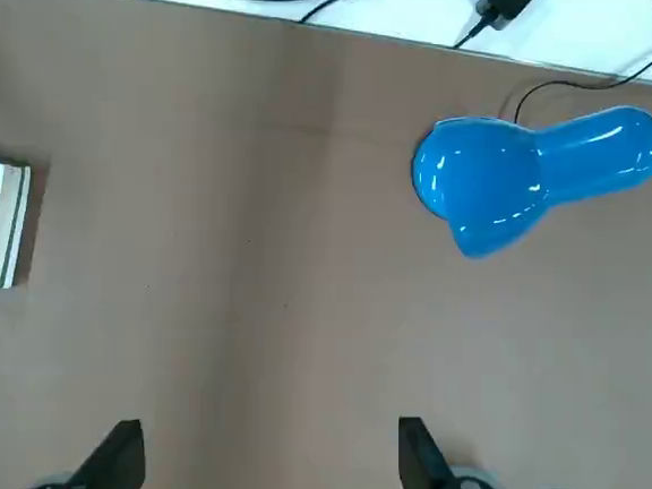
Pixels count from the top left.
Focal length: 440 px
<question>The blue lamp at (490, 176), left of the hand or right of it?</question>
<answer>right</answer>
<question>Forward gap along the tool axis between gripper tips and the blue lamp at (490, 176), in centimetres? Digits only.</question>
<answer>15.0</answer>
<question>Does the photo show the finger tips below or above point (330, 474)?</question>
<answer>above</answer>
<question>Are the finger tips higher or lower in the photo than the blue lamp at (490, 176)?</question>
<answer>lower</answer>
